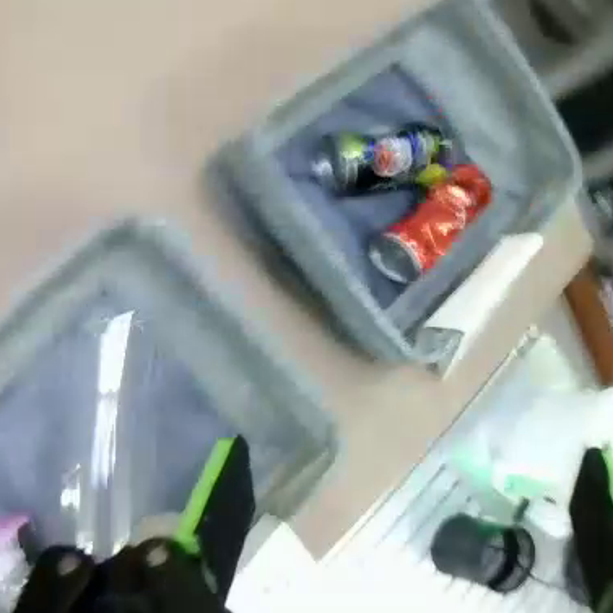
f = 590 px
To protect a centred gripper from the red can at (418, 241), on which side should a bumper pad go, left or right?
Right
To push the red can at (418, 241) out of the shot without it ever being centred, should the camera turn right or left?
Left
